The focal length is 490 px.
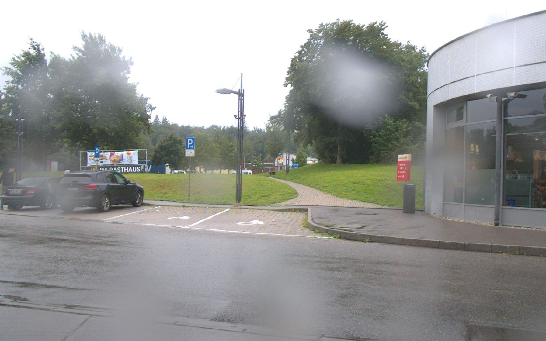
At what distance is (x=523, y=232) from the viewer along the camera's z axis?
11591 millimetres

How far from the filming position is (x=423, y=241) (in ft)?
34.1

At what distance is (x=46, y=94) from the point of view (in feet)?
179

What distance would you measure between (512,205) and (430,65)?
615cm

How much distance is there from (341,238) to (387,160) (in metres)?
30.4

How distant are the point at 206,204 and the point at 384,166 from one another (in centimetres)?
1924

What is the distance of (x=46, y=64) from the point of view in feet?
177

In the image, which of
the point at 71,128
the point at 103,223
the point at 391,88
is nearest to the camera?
the point at 103,223

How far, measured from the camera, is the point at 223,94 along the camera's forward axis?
878 inches

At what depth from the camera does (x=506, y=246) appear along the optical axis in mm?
9680

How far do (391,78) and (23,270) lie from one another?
3788 centimetres

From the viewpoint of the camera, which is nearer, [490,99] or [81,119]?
[490,99]

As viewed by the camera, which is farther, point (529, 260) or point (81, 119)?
point (81, 119)

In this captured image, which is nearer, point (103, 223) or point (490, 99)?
point (490, 99)

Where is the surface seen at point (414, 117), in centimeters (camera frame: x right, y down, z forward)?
(1230, -443, 4257)

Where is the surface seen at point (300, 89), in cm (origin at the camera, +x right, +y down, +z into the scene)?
(242, -694, 4396)

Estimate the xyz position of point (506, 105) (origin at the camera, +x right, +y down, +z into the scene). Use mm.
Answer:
(6620, -1759, 13841)

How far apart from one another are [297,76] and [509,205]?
3074 centimetres

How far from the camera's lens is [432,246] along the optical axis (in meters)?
10.3

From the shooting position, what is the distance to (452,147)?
16783mm

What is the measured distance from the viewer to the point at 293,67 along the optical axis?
44.0 m

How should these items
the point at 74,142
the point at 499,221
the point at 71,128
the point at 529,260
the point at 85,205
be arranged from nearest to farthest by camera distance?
the point at 529,260 → the point at 499,221 → the point at 85,205 → the point at 71,128 → the point at 74,142

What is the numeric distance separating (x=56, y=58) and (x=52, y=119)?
1163 centimetres
